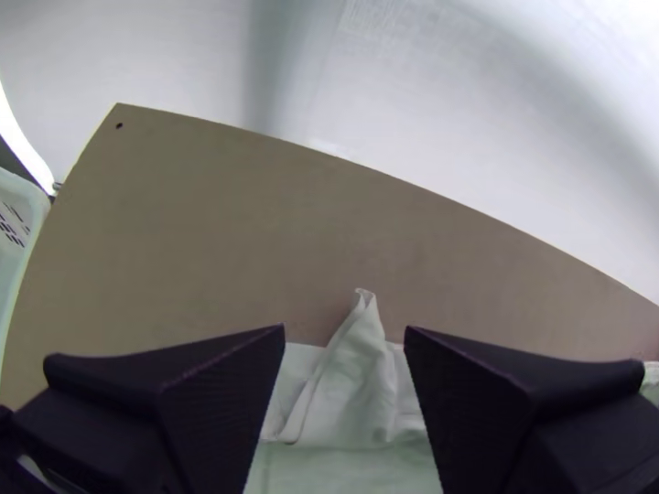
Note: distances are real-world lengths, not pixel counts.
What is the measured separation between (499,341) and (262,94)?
33.0 centimetres

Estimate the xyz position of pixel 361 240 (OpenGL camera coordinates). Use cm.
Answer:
(2.4, 0.5, -23.8)

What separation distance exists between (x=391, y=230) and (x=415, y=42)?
0.161 metres

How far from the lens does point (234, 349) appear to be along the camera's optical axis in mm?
71

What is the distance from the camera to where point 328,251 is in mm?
229

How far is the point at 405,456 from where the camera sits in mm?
185

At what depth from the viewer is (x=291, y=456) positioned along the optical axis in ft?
0.562

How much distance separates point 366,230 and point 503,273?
0.139 metres

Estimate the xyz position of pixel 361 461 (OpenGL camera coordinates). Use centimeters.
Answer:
(2.1, -14.6, -17.9)

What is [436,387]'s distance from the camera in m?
0.078

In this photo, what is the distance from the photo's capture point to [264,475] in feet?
0.533

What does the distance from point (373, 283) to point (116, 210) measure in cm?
20.5

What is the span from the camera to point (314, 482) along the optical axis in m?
0.167

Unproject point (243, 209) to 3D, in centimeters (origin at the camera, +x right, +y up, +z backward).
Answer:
(-6.4, 2.8, -22.5)

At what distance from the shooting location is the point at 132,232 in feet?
0.653

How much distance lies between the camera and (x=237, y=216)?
8.75 inches

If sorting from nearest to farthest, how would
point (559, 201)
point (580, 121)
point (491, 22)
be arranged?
point (491, 22) → point (580, 121) → point (559, 201)

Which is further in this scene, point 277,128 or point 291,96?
point 277,128

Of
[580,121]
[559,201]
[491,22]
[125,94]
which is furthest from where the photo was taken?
[559,201]

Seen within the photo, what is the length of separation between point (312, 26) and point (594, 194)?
15.13 inches

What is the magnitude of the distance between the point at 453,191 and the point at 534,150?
12.1cm

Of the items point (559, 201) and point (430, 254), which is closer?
point (430, 254)

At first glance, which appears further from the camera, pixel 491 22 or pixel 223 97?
pixel 223 97
